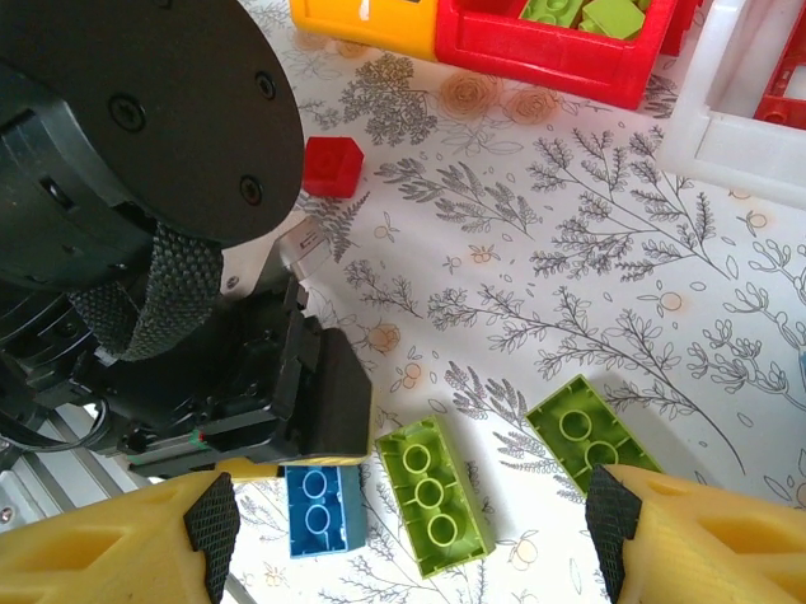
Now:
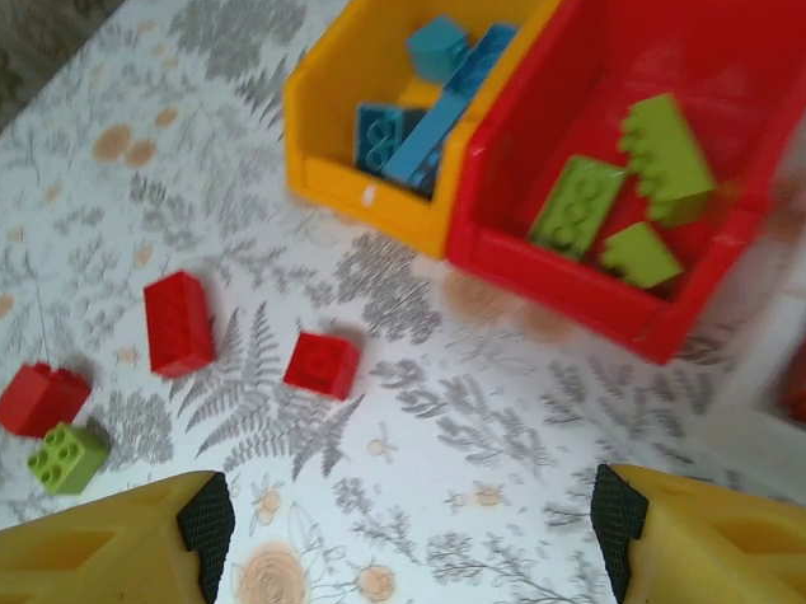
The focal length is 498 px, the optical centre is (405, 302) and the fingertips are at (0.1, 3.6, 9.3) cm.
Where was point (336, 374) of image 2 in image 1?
[339, 167]
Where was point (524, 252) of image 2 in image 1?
[504, 24]
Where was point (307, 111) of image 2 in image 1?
out of view
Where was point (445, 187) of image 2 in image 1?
out of view
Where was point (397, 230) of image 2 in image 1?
[390, 34]
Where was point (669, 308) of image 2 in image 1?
[633, 45]
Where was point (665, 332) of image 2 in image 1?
[632, 70]
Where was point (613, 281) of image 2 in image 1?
[586, 35]
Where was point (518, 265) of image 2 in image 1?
[499, 40]
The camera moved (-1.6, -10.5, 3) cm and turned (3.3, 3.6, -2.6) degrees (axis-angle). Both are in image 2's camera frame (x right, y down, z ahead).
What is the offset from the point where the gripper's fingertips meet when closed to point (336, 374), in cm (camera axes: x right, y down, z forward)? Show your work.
Match in image 1: (339, 167)
Lens distortion: small
Corrected for the turn = (339, 167) rotated by (-3.3, -3.6, 2.6) degrees = (314, 193)
Parallax in y = 193 − 374 = -181 px
Pixels from centre = 193 − 302 = -109 px
Depth = (focal length × move down − pixels from centre × move ahead) ÷ parallax = (498 × (-10.5) − (-109) × 3) ÷ (-181) = (-5229 − (-327)) ÷ (-181) = -4902 ÷ (-181) = 27.1 cm
Right of the camera = (x − centre x) × depth ÷ focal length = (336 − 405) × 27.1 ÷ 498 = -3.8 cm
Down from the camera = (y − centre y) × depth ÷ focal length = (374 − 302) × 27.1 ÷ 498 = 3.9 cm
Offset = (right, down, depth) − fingertips = (-3.8, 3.9, 27.1) − (0.1, 3.6, 9.3) = (-3.9, 0.3, 17.8) cm
Between the fingers? no
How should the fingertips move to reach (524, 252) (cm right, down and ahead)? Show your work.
Match in image 1: (504, 24)
Lens distortion: small
Corrected for the turn = (504, 24) rotated by (-3.3, -3.6, 2.6) degrees = (481, 67)
Parallax in y = 67 − 252 = -185 px
Pixels from centre = 67 − 302 = -235 px
Depth = (focal length × move down − pixels from centre × move ahead) ÷ parallax = (498 × (-10.5) − (-235) × 3) ÷ (-185) = (-5229 − (-705)) ÷ (-185) = -4524 ÷ (-185) = 24.5 cm
Right of the camera = (x − centre x) × depth ÷ focal length = (524 − 405) × 24.5 ÷ 498 = 5.9 cm
Down from the camera = (y − centre y) × depth ÷ focal length = (252 − 302) × 24.5 ÷ 498 = -2.5 cm
Offset = (right, down, depth) − fingertips = (5.9, -2.5, 24.5) − (0.1, 3.6, 9.3) = (5.8, -6.1, 15.2) cm
Between the fingers? no
